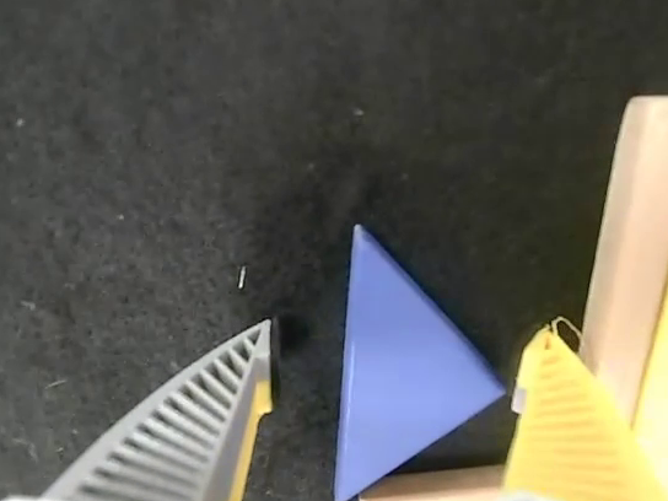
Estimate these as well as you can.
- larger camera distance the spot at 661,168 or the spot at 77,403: the spot at 77,403
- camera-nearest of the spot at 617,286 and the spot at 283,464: the spot at 617,286
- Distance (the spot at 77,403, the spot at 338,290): 7.2 centimetres
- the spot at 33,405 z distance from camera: 13.7 centimetres
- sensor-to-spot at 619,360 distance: 12.4 centimetres
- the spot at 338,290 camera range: 12.6 centimetres
